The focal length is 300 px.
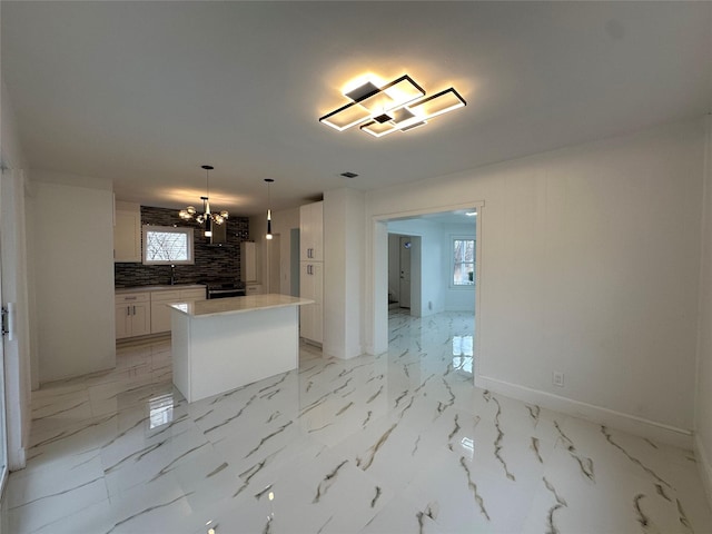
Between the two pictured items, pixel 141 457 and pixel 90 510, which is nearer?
pixel 90 510

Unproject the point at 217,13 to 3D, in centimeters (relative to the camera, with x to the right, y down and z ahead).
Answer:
(-60, -110, 128)

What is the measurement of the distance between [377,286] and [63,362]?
410 centimetres

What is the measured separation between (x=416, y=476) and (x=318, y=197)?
4108 millimetres

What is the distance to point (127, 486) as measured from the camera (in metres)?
1.89

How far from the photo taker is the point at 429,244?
7598mm

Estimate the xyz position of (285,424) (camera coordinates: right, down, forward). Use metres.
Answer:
(-0.62, 1.39, 2.61)

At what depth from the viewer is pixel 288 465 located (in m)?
2.08

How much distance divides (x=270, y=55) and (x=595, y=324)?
3.26 m

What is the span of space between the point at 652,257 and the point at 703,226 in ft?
1.15

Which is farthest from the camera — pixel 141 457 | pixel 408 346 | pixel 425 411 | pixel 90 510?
pixel 408 346

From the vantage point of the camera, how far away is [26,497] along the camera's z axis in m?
1.81

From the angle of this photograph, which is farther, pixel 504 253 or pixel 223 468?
pixel 504 253

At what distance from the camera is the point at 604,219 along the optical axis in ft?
8.54

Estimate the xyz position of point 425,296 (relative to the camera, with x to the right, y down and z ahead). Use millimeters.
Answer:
(1754, 744, 7461)

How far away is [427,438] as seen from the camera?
240cm

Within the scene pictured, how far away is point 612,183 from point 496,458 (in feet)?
8.11

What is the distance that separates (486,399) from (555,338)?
93 centimetres

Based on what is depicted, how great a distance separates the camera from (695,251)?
7.37ft

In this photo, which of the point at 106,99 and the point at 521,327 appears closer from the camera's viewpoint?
the point at 106,99

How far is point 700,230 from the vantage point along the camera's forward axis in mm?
2225

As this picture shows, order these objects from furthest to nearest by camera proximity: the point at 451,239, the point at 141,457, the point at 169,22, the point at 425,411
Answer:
the point at 451,239
the point at 425,411
the point at 141,457
the point at 169,22

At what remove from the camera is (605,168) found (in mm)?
2586
